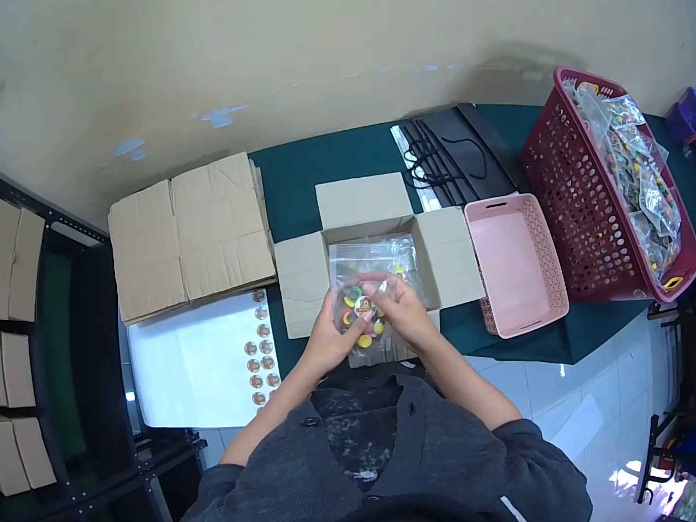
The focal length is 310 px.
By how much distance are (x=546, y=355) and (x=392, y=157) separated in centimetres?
66.1

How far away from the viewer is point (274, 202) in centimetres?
74.8

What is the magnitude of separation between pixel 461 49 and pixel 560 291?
0.667 metres

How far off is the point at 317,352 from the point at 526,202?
2.183 ft

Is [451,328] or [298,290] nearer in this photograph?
[298,290]

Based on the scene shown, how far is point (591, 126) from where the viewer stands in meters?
0.427

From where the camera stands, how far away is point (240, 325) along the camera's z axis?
66.5cm

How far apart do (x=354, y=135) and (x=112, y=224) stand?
698 mm

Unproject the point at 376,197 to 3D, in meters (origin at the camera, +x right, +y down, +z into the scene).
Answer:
(0.059, -0.132, 0.628)

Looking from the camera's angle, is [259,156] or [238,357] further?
[259,156]

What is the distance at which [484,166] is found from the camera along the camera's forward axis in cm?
72.7

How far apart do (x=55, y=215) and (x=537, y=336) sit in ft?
4.518

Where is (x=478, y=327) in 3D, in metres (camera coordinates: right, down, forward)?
(0.308, 0.156, 0.658)

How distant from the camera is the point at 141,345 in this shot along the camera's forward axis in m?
0.634

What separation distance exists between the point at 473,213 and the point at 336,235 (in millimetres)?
333

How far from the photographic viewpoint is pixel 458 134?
2.451 ft

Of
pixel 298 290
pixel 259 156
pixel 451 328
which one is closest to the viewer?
pixel 298 290

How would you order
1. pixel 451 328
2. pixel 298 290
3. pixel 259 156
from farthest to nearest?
pixel 259 156, pixel 451 328, pixel 298 290

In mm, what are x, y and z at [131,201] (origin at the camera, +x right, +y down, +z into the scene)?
(-539, -149, 614)

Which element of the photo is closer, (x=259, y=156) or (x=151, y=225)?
(x=151, y=225)

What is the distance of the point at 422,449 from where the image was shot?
0.246m

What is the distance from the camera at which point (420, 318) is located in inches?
16.33

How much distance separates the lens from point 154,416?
0.587 m
